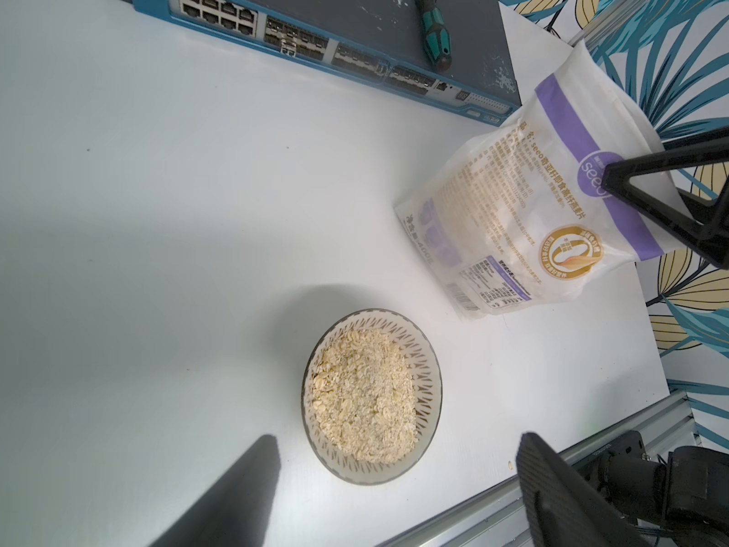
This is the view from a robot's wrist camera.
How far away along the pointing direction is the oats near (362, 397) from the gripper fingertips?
Approx. 4.0in
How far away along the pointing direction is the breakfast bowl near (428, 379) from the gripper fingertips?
Approx. 5.2in
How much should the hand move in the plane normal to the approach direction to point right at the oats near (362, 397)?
Left: 1.0in and down: 3.7in
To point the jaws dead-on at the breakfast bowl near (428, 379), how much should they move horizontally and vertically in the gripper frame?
Right: 1.1in and down: 4.1in
